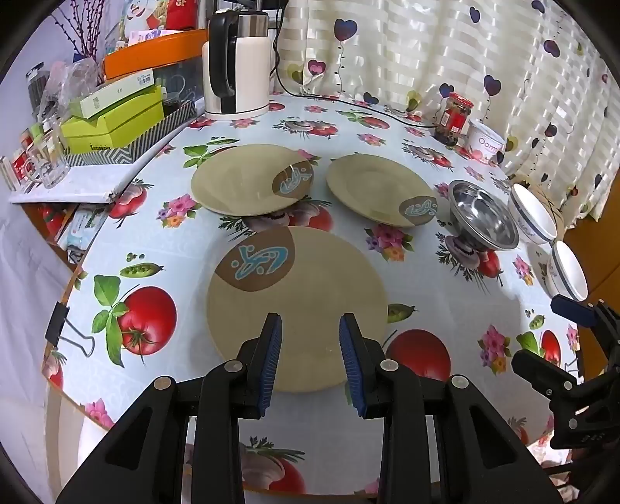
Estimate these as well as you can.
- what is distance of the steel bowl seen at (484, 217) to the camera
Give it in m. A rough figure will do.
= 0.28
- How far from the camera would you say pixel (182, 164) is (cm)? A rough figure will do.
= 30
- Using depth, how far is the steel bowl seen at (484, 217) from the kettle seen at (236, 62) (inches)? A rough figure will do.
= 19
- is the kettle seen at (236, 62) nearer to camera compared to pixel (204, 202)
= No.
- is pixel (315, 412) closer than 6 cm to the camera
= No.
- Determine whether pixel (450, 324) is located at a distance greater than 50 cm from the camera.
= No.
